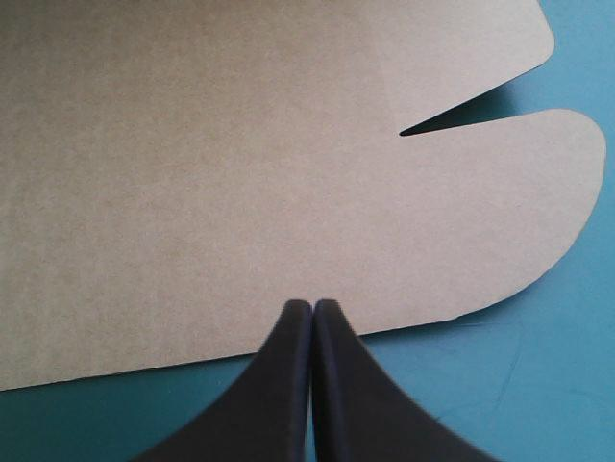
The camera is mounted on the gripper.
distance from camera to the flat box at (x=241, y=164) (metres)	0.280
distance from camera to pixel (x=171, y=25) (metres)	0.331
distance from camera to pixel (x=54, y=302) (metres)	0.252
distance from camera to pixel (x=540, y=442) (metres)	0.209
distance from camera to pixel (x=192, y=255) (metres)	0.258
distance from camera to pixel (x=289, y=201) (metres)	0.266
